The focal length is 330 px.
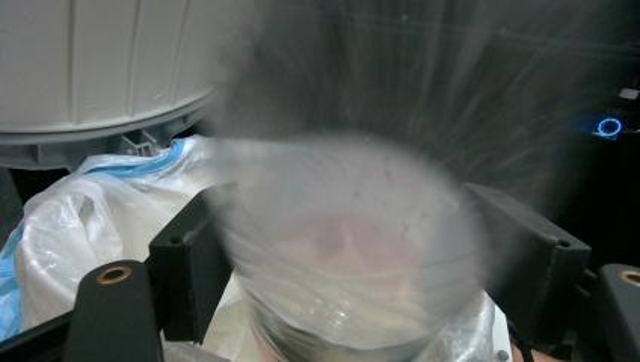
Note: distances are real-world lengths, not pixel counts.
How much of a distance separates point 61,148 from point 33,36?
0.058 m

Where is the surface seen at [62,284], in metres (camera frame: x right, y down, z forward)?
(-0.102, 0.042, 0.130)

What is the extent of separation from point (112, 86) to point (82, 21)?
0.123ft

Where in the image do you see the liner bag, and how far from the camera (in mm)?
[97,219], 169 mm

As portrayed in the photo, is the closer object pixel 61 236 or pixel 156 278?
pixel 156 278

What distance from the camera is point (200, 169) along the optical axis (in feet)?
0.781

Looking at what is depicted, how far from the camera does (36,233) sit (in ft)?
0.452

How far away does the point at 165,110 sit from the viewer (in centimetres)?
22.3

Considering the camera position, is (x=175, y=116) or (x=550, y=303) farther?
(x=175, y=116)

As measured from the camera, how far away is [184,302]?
0.070m

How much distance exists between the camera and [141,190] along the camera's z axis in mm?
196

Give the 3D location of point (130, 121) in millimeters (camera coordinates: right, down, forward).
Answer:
(-116, -36, 200)

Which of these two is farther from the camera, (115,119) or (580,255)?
(115,119)

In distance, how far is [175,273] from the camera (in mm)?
68

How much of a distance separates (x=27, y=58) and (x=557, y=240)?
0.195 meters

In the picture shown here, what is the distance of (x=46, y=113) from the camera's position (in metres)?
0.154

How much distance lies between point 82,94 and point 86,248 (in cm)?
7.9

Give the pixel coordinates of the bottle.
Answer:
[347, 249]

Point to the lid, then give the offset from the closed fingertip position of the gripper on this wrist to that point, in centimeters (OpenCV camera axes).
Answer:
[97, 68], offset (-12.4, -6.4, 5.4)

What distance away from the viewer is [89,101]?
17.2 cm
